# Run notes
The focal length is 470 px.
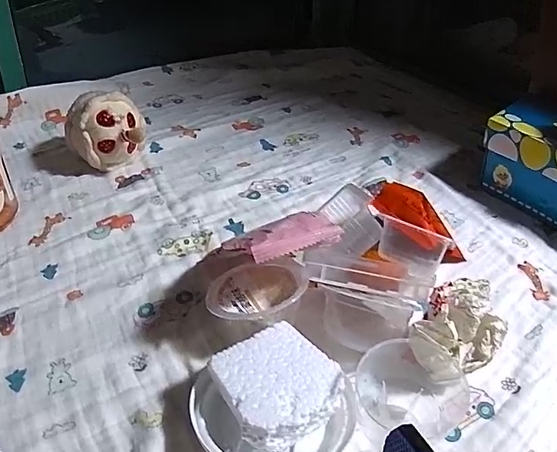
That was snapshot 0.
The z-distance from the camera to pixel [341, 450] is 23.8 cm.
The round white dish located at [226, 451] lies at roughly 22.7 cm from the camera.
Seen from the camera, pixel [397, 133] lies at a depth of 59.5 cm.
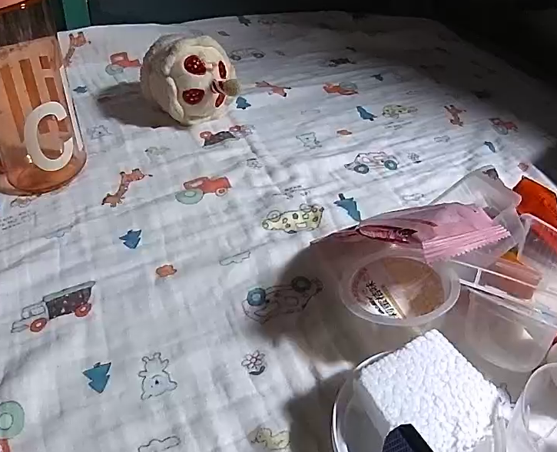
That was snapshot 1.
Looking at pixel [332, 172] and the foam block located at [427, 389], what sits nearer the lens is the foam block located at [427, 389].
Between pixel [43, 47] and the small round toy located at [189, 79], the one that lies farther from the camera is the small round toy located at [189, 79].
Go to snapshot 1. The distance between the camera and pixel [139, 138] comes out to 42.7 cm.
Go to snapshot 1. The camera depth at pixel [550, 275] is 27.0 cm.
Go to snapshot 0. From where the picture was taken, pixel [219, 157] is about 52.2 cm away.
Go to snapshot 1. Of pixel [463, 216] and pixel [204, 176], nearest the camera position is pixel [463, 216].
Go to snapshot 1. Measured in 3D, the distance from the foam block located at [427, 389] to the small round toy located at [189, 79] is 32.4 cm.
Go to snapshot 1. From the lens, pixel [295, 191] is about 37.2 cm away.
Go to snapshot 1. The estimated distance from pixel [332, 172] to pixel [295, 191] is 4.6 cm.
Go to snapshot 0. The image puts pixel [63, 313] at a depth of 32.1 cm.
